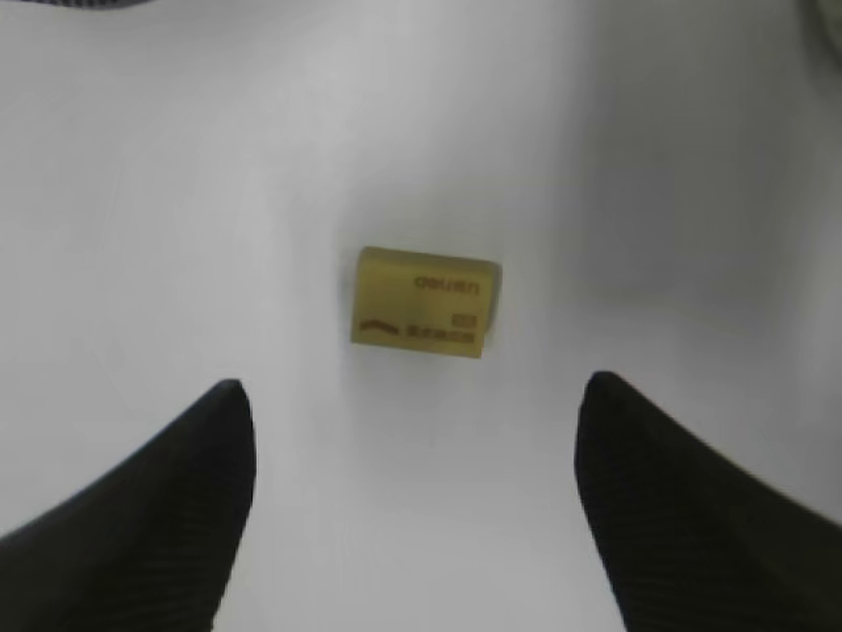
how wide would u say the small yellow eraser at (419, 302) is
(Unit: m) Round it. Approx. 0.03 m
What's the range from the camera to the small yellow eraser at (419, 302) in m? Round it. Approx. 0.15 m
